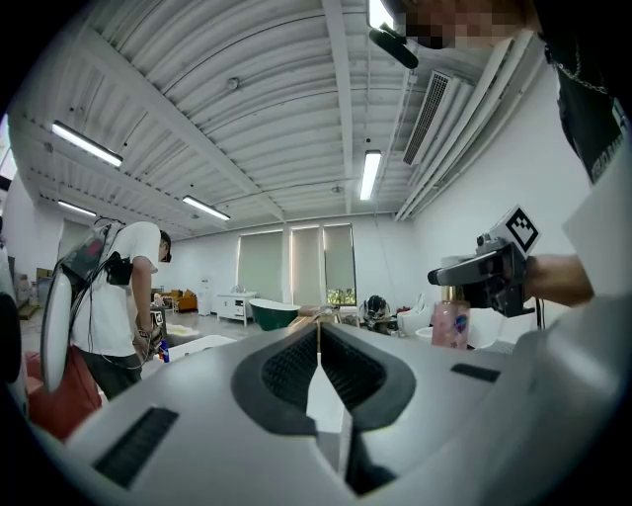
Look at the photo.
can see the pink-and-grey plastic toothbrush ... Nope.
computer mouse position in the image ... No computer mouse in view.
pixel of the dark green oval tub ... (275, 312)
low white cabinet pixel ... (234, 304)
